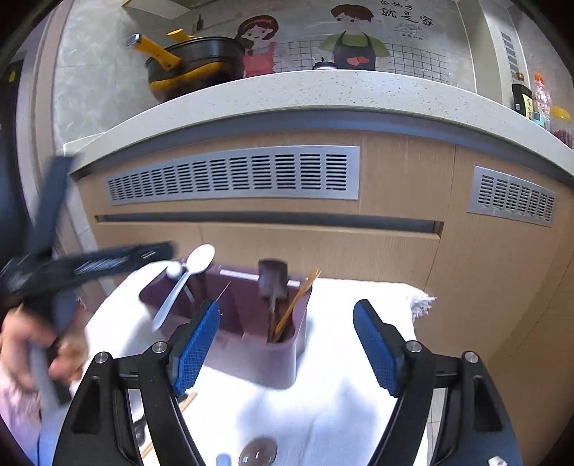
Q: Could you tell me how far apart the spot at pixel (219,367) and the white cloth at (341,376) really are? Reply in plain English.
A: From the spot at pixel (219,367) to the white cloth at (341,376) it is 14.6 cm.
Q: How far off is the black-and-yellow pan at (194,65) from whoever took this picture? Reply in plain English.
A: The distance from the camera to the black-and-yellow pan at (194,65) is 39.1 cm.
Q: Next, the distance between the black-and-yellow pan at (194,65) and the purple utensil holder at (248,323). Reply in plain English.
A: The purple utensil holder at (248,323) lies at a distance from the black-and-yellow pan at (194,65) of about 60.4 cm.
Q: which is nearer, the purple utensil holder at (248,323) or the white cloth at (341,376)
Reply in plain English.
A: Comparing the purple utensil holder at (248,323) with the white cloth at (341,376), the nearer to the camera is the white cloth.
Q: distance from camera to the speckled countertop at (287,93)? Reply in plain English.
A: The depth of the speckled countertop at (287,93) is 23.9 cm.
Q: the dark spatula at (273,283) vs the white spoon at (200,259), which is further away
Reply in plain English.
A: Comparing the dark spatula at (273,283) with the white spoon at (200,259), the object at greater depth is the white spoon.
